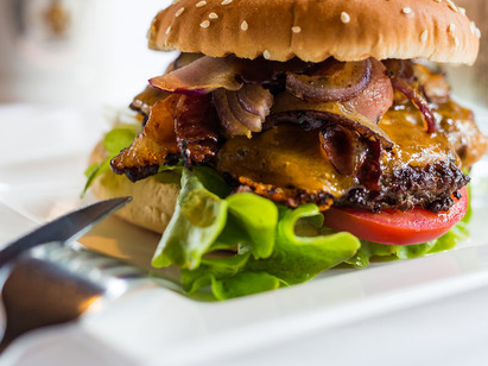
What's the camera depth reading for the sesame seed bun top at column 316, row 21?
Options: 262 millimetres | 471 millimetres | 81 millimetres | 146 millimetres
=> 471 millimetres
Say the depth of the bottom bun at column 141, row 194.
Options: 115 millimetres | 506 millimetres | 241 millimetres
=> 506 millimetres
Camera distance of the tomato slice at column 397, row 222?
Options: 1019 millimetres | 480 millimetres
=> 480 millimetres
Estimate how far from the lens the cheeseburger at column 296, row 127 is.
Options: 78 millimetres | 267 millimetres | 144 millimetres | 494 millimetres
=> 494 millimetres
